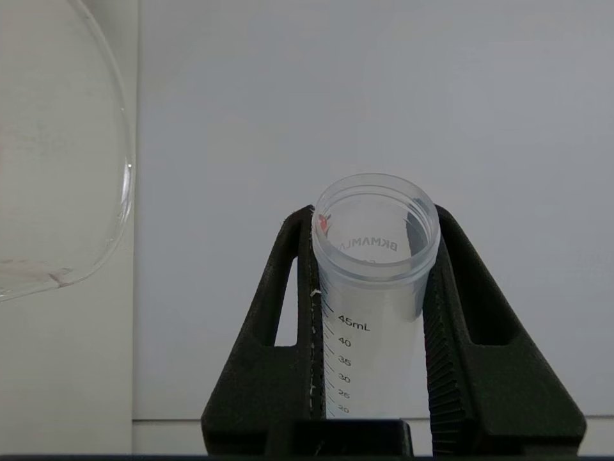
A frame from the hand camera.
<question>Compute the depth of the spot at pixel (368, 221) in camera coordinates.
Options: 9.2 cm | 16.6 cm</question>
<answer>16.6 cm</answer>
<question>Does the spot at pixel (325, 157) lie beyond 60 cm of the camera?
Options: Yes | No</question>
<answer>No</answer>
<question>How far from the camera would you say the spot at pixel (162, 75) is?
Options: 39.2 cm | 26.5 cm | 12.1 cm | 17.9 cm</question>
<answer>39.2 cm</answer>
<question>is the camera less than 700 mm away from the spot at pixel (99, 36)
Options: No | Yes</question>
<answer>Yes</answer>
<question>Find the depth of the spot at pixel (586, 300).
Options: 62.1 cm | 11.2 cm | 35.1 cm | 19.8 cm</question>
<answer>35.1 cm</answer>
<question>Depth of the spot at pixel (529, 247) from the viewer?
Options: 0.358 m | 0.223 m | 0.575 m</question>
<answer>0.358 m</answer>
